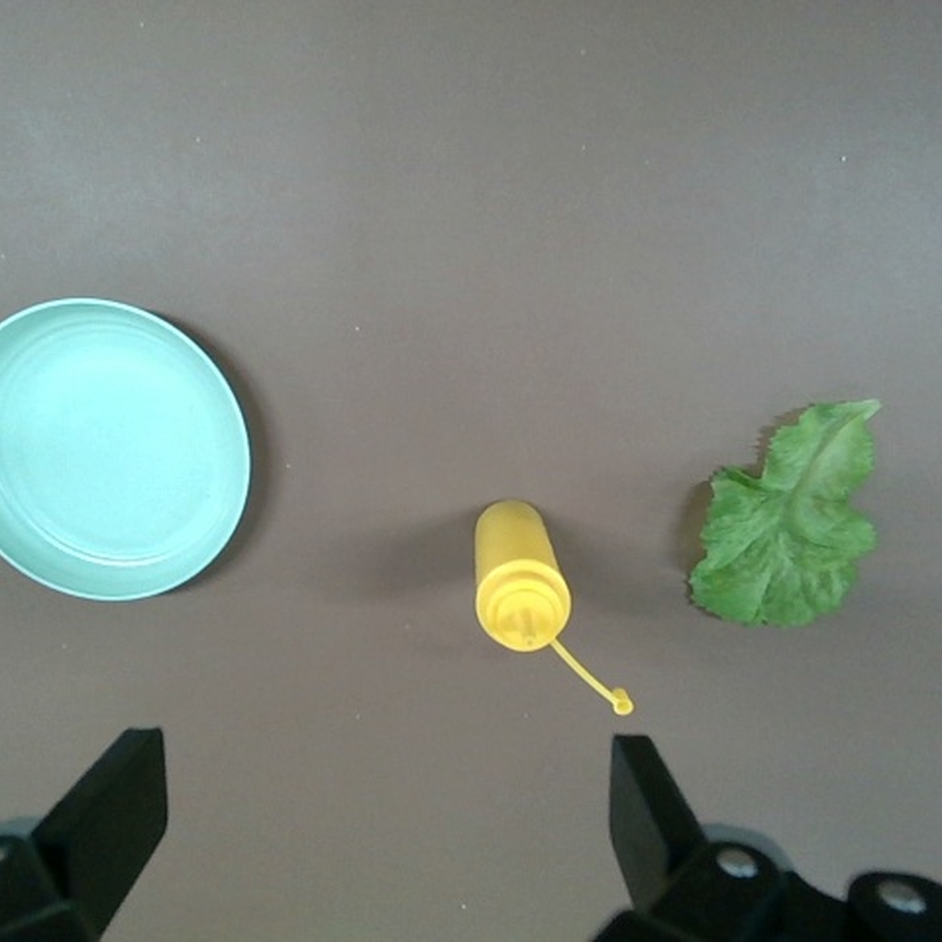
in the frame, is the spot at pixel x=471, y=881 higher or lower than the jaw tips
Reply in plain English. In the frame, the spot at pixel x=471, y=881 appears lower than the jaw tips.
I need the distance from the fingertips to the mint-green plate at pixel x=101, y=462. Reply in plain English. Roughly 415 millimeters.
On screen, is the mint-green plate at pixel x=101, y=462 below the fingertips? No.
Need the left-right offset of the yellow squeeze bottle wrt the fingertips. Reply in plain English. Roughly 52 millimeters to the right.
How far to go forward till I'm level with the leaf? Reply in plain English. Close to 338 millimeters.
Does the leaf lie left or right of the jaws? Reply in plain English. Should be right.
